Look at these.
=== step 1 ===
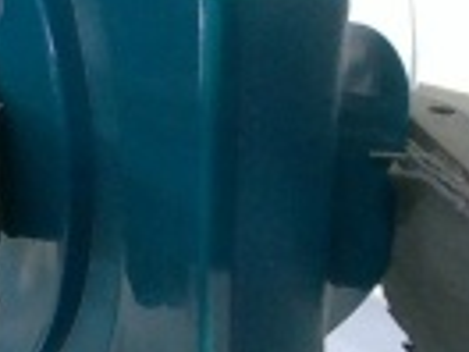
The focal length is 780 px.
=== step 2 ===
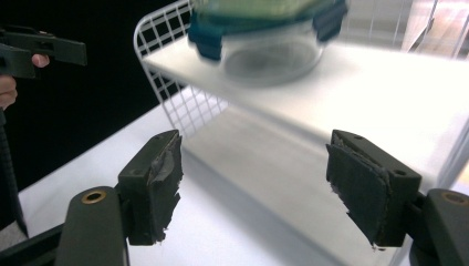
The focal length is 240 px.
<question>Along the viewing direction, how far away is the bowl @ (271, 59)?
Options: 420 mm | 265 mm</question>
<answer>265 mm</answer>
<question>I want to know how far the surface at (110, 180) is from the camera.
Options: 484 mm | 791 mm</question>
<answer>484 mm</answer>
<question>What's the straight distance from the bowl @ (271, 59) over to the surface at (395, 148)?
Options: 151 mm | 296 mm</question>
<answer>151 mm</answer>
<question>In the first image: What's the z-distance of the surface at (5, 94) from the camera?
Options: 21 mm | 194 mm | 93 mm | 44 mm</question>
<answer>93 mm</answer>
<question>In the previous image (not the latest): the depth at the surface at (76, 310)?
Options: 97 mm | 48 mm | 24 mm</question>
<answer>97 mm</answer>
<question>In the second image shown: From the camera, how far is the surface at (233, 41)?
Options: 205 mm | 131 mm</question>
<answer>205 mm</answer>
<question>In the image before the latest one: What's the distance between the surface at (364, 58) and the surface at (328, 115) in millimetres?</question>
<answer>14 mm.</answer>
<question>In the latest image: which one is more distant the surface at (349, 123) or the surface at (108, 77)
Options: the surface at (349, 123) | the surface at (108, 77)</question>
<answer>the surface at (108, 77)</answer>
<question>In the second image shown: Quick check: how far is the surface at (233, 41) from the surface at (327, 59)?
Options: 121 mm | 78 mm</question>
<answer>121 mm</answer>
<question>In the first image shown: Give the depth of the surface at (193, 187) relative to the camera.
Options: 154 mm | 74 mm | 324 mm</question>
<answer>74 mm</answer>
